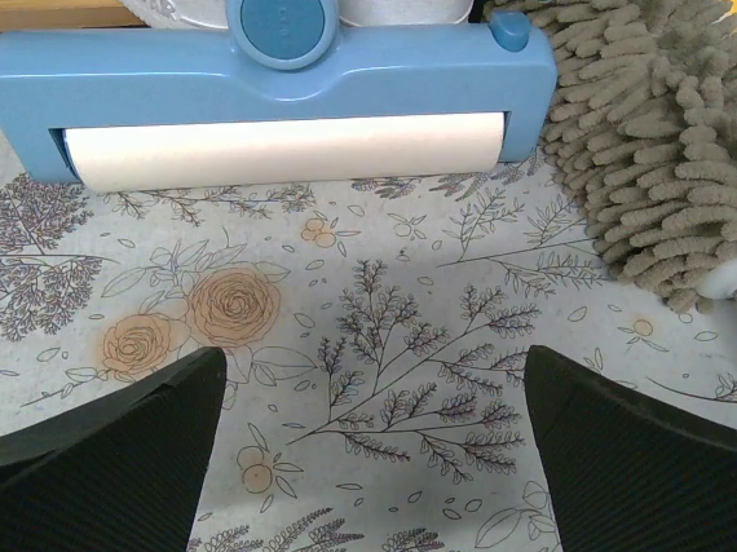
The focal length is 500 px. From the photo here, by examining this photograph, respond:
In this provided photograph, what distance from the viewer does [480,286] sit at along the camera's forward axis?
22.6 cm

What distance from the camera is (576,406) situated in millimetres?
108

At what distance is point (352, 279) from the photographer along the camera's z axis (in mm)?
223

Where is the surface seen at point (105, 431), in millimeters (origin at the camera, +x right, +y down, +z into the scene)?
(-45, 27, 85)

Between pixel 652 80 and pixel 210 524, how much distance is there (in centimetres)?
25.0

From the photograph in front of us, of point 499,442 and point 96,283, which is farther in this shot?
point 96,283

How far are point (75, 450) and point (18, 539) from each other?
1.4 cm

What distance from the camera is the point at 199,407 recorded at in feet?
0.415

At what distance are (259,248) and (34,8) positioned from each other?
169mm

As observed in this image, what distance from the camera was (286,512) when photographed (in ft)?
0.567

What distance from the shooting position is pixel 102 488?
8.2cm

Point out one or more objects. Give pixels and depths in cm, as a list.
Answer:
- blue roller (269,85): 20.0 cm

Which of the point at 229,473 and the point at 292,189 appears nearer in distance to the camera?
the point at 229,473

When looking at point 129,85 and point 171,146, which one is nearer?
point 129,85

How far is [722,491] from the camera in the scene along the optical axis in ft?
0.204

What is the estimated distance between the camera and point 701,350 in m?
0.214

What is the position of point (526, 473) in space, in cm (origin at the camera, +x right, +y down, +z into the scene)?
(5.9, 7.4, 18.4)

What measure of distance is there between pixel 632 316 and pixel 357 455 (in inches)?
5.40
